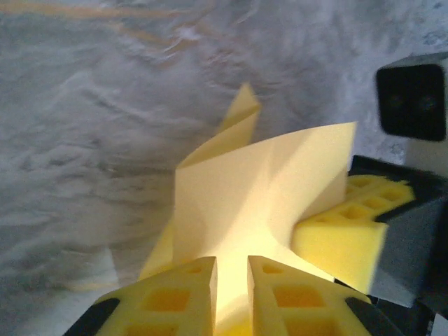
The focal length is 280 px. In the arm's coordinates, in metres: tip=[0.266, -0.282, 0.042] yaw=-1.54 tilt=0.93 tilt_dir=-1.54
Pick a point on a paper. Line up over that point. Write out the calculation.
Paper: pixel (243, 194)
Spot straight below the gripper: (169, 236)
Offset right in the image ≈ 0.019 m
Offset up in the image ≈ 0.018 m
Image right, in the arm's axes = (cos(yaw), sin(yaw)) = (cos(-1.54), sin(-1.54)) = (0.031, -1.000)
Image up, in the arm's axes = (-sin(yaw), cos(yaw)) = (1.000, 0.031)
Move = offset right × image right + offset up × image up = 0.019 × (0.031, -1.000) + 0.018 × (1.000, 0.031) = (0.019, -0.018) m
New position = tip + move = (0.266, -0.282) + (0.019, -0.018) = (0.285, -0.300) m
Length of the move = √(0.019² + (-0.018)²) = 0.026 m
Lined up before the move (within 0.02 m)? 0.026 ≥ 0.02, so no
